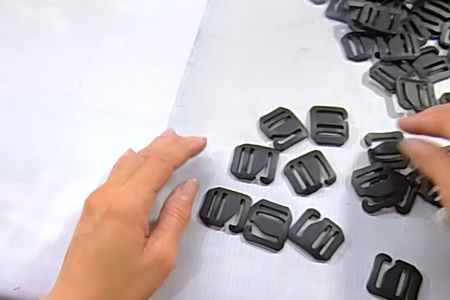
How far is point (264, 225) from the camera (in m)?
0.295
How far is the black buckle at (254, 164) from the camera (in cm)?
31.4
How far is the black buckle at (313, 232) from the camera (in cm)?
29.4
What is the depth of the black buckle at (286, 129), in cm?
32.6
